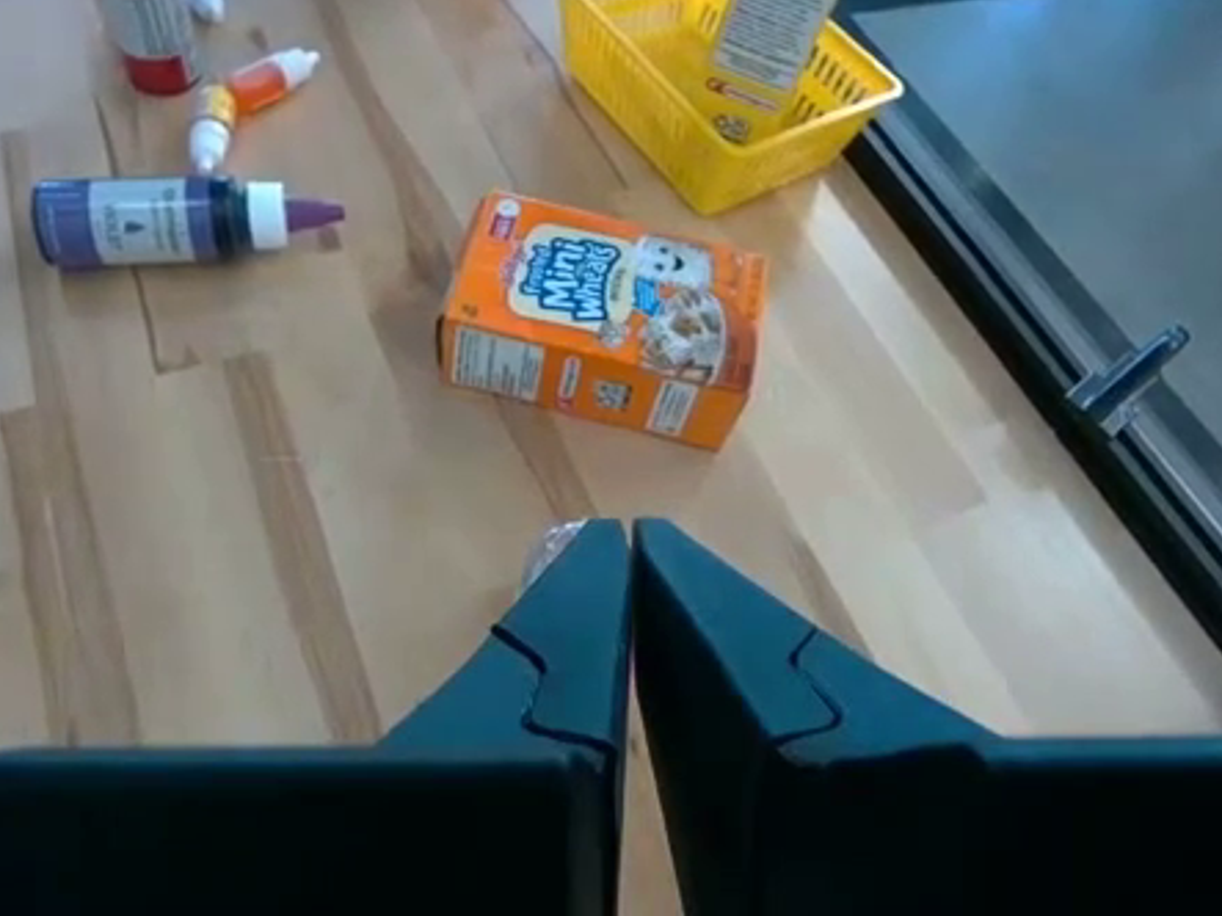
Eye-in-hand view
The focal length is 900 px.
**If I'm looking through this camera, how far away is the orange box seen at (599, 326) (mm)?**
344 millimetres

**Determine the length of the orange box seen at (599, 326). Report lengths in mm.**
120 millimetres

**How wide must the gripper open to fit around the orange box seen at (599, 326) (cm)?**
8.3 centimetres

